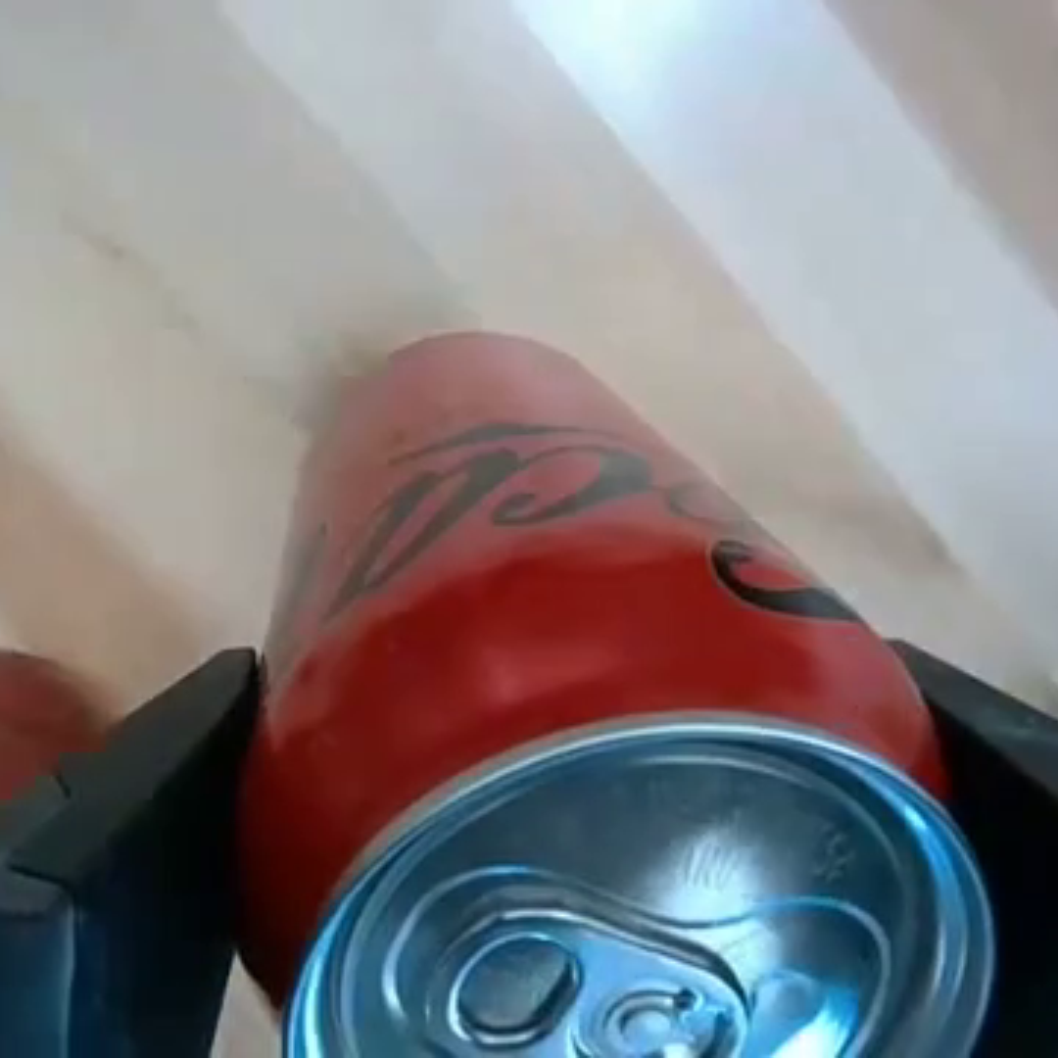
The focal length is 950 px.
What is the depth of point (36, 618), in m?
0.214
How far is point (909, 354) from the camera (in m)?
0.185
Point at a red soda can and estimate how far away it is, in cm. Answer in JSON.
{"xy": [633, 836], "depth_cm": 6.7}
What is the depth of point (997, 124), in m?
0.173
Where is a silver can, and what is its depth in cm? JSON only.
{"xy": [642, 941], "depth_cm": 7.1}
